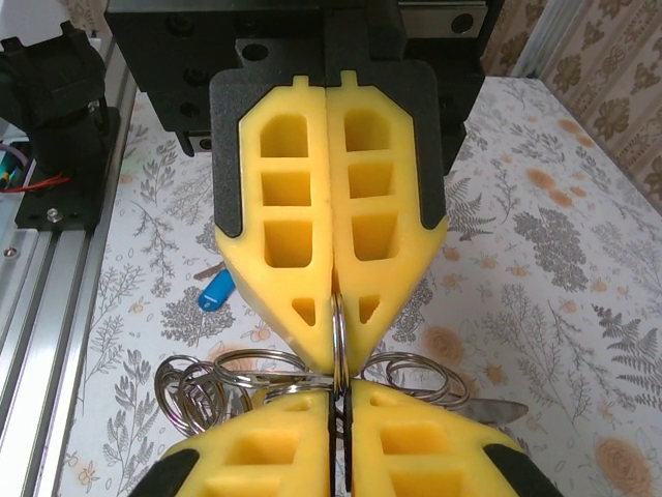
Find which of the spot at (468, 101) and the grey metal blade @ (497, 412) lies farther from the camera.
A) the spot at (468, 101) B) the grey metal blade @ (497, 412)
B
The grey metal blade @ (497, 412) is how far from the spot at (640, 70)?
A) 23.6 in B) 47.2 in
A
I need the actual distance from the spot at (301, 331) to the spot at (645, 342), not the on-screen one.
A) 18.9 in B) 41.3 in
A
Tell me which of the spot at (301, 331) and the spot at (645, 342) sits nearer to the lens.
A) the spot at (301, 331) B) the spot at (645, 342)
A
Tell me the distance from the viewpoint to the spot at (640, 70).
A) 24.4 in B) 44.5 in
A
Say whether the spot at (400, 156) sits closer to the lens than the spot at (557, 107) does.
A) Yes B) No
A
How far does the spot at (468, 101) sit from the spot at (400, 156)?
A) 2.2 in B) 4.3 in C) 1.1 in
A
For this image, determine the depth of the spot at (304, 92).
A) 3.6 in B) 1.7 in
A
